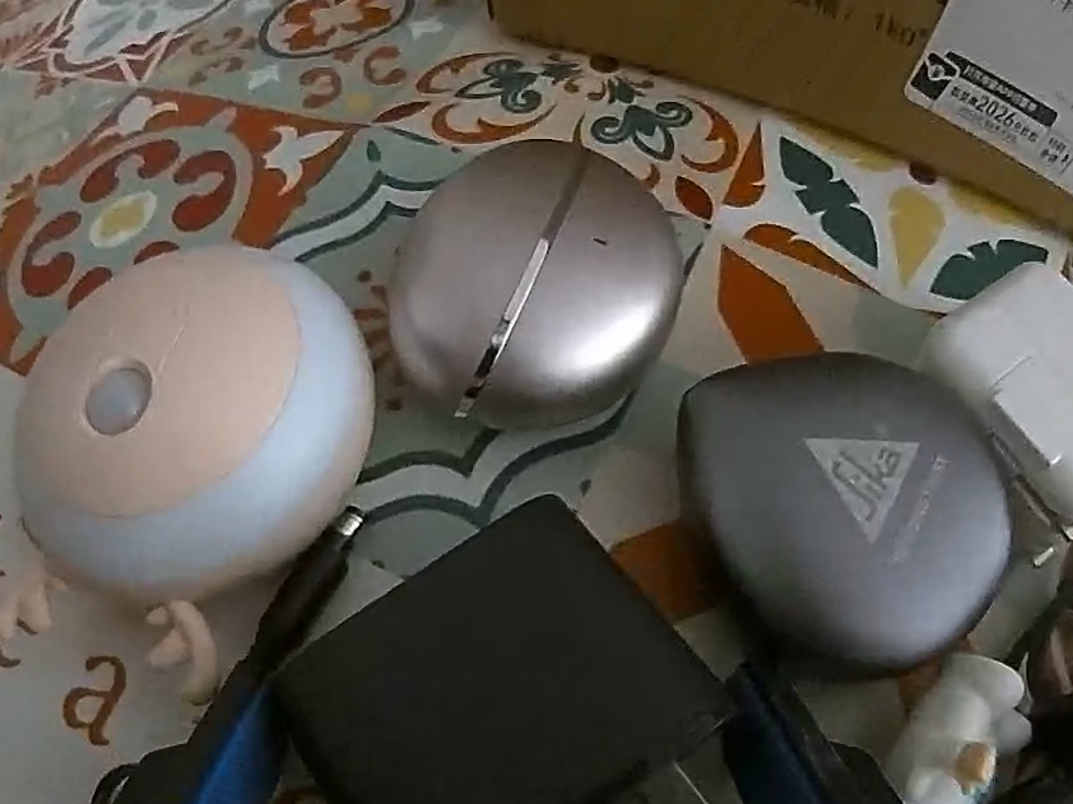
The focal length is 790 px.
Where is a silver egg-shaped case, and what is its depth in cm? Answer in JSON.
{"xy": [539, 287], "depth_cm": 13.0}
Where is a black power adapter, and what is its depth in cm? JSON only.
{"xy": [495, 714], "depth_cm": 9.6}
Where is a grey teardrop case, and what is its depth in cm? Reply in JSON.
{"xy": [851, 516], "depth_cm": 10.9}
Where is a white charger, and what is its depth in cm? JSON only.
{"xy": [1049, 395], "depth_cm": 11.4}
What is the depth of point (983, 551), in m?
0.11
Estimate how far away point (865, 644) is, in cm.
10.5
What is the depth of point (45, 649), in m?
0.14
